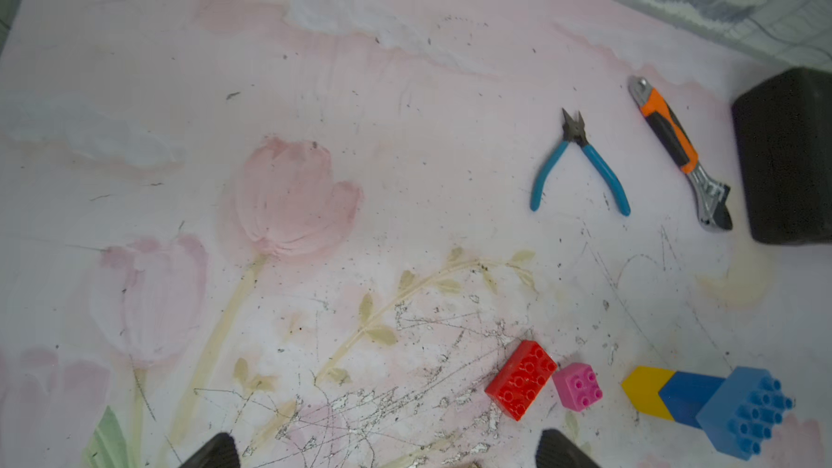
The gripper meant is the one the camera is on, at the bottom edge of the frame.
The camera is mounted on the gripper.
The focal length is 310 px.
What lateral offset separates the red brick from the gripper's fingertips?
Answer: Maybe 12.0cm right.
How much reach is still needed along the approach axis to get level with the red brick?
Answer: 15.0cm ahead.
